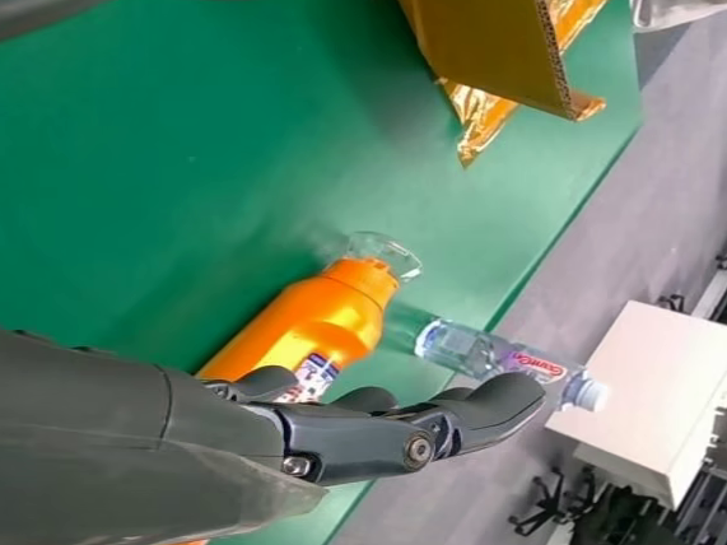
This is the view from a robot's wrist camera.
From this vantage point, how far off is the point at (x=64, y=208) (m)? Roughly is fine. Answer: 0.27 m from the camera.
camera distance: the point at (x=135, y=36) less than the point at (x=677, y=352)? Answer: Yes.
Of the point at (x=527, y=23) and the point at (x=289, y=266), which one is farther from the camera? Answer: Probably the point at (x=289, y=266).
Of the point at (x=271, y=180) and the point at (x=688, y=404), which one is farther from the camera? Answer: The point at (x=688, y=404) is deeper.
